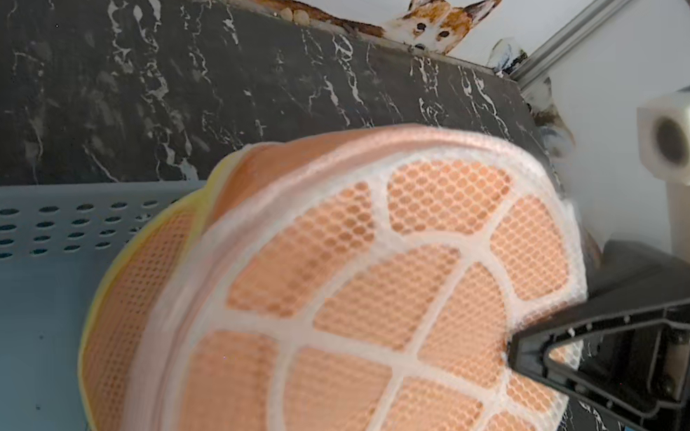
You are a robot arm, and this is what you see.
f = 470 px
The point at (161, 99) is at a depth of 40.9 cm.
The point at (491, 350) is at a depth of 17.7 cm.
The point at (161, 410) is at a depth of 14.6 cm.
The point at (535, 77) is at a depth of 78.9 cm.
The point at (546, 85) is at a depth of 79.2 cm.
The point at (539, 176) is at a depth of 16.4 cm.
